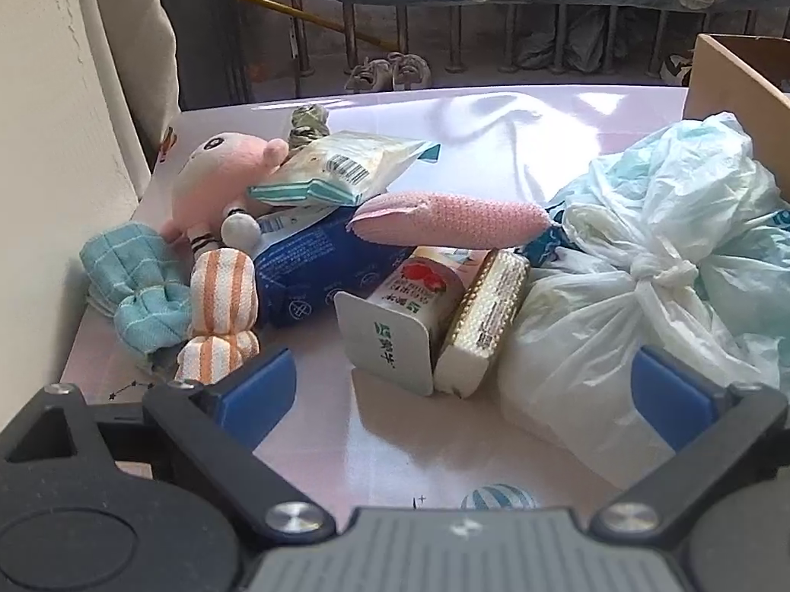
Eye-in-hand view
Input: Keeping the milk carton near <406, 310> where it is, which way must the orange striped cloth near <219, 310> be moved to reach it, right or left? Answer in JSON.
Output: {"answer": "right"}
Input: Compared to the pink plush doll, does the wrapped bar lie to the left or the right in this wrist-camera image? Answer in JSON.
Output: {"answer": "right"}
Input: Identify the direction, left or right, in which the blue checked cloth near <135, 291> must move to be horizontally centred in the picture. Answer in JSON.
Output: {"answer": "right"}
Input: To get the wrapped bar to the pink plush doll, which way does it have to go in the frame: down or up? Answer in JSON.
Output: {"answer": "up"}
